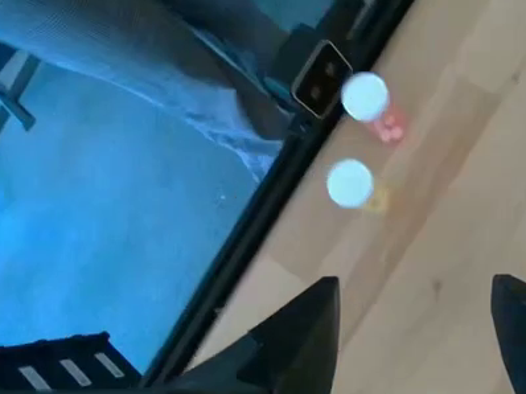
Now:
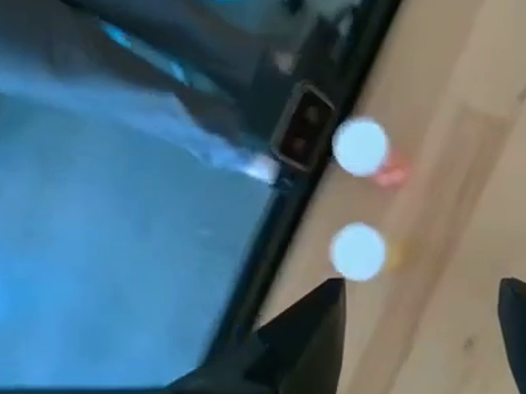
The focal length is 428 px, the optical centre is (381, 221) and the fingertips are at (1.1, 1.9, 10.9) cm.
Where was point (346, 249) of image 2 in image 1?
[341, 177]
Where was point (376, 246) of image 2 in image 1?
[366, 176]
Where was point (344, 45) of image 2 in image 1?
[368, 14]
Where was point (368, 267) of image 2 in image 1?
[355, 195]
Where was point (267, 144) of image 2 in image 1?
[288, 89]
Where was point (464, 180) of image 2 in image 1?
[453, 144]
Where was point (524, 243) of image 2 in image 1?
[494, 207]
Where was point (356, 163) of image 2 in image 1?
[358, 109]
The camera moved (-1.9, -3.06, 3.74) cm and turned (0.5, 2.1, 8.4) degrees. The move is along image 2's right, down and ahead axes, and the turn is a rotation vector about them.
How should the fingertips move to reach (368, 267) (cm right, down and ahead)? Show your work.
In image 1: (355, 195)
Lens distortion: small
Without the rotation = (355, 195) rotated by (-0.5, -2.1, -8.4) degrees = (336, 204)
Parallax in y = 204 - 267 = -63 px
Pixels from centre = 204 - 221 = -17 px
Depth = (focal length * move down - pixels from centre * move ahead) / parallax = (428 * (-3.06) - (-17) * 3.74) / (-63) = (-1309.68 - (-63.58)) / (-63) = -1246.1 / (-63) = 19.8 cm
Right of the camera = (x - centre x) * depth / focal length = (368 - 381) * 19.8 / 428 = -0.6 cm
Down from the camera = (y - centre y) * depth / focal length = (267 - 221) * 19.8 / 428 = 2.1 cm
From the fingertips = (right, down, depth) - fingertips = (-0.6, 2.1, 19.8) - (1.1, 1.9, 10.9) = (-1.7, 0.2, 8.9) cm
Between the fingers? no
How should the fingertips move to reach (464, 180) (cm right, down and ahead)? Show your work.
In image 1: (453, 144)
Lens distortion: small
Without the rotation = (453, 144) rotated by (-0.5, -2.1, -8.4) degrees = (425, 140)
Parallax in y = 140 - 180 = -40 px
Pixels from centre = 140 - 221 = -81 px
Depth = (focal length * move down - pixels from centre * move ahead) / parallax = (428 * (-3.06) - (-81) * 3.74) / (-40) = (-1309.68 - (-302.94)) / (-40) = -1006.74 / (-40) = 25.2 cm
Right of the camera = (x - centre x) * depth / focal length = (464 - 381) * 25.2 / 428 = 4.9 cm
Down from the camera = (y - centre y) * depth / focal length = (180 - 221) * 25.2 / 428 = -2.4 cm
From the fingertips = (right, down, depth) - fingertips = (4.9, -2.4, 25.2) - (1.1, 1.9, 10.9) = (3.8, -4.3, 14.3) cm
Between the fingers? no
